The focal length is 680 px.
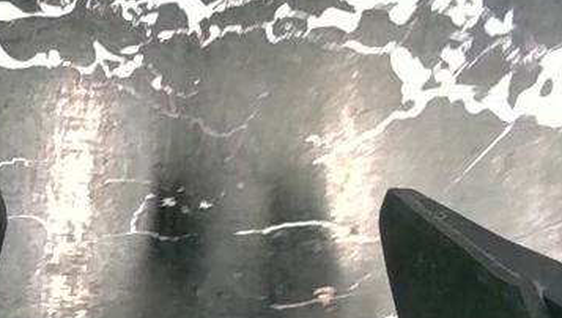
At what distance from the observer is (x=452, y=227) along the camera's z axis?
0.12m

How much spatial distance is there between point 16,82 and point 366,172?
13.6 centimetres

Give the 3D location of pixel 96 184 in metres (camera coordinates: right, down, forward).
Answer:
(-0.069, 0.010, 0.251)

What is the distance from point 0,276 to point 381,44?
167 millimetres

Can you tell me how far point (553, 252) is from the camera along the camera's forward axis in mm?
263

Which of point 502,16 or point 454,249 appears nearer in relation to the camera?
point 454,249

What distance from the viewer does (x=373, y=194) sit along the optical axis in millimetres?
258

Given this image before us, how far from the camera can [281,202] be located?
0.26 meters

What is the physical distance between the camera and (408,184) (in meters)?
0.26

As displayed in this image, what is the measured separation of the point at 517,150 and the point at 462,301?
166mm

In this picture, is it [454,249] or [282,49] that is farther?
[282,49]

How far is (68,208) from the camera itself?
0.25 meters

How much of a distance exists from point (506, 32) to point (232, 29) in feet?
0.33

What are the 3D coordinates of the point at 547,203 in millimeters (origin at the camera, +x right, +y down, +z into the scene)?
(96, 16, 262)

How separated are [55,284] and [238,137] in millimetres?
87

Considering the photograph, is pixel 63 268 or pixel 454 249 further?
pixel 63 268

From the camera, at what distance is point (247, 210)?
0.837 ft

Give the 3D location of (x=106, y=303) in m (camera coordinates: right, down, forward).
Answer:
(-0.065, 0.053, 0.252)

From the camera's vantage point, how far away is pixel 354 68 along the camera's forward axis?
257 millimetres

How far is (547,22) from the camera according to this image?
26.2 cm
